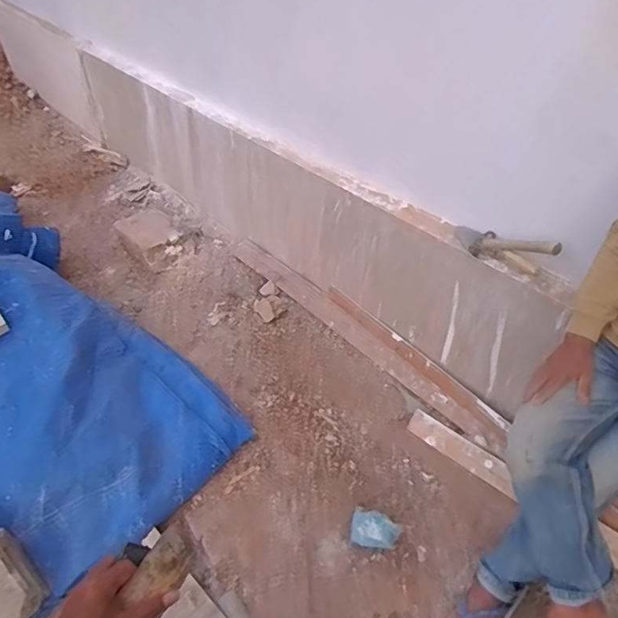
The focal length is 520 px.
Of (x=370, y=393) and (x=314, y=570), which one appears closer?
(x=314, y=570)

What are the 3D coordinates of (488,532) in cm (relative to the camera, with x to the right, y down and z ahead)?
(52.9, 66.0, 154.8)

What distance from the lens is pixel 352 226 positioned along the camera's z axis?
2.133 metres

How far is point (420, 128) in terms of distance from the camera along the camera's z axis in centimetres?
193.8

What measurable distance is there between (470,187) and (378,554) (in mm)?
1249

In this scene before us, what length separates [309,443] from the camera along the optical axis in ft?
6.219

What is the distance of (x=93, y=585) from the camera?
55.1 cm

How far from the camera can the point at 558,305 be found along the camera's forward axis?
145.7 centimetres

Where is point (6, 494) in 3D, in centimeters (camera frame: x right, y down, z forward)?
(-102.1, 62.6, 175.5)

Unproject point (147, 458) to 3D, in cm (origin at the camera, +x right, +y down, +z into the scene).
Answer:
(-55.8, 51.3, 179.2)

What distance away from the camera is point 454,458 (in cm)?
176.3

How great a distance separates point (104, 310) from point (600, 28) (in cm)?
222.9

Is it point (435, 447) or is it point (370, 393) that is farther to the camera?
point (370, 393)

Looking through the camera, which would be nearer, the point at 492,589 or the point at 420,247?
the point at 492,589

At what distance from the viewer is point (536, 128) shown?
5.160 ft

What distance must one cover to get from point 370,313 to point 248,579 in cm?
116.1

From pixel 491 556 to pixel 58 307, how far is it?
6.728 feet

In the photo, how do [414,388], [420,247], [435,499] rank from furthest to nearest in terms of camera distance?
[414,388] → [420,247] → [435,499]

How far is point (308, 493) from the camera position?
1.730 metres

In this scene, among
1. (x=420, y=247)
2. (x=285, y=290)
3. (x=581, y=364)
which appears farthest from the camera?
(x=285, y=290)

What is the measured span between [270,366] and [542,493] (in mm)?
1355

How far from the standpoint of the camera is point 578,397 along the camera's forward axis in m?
1.116

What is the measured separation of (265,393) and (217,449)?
0.370 meters
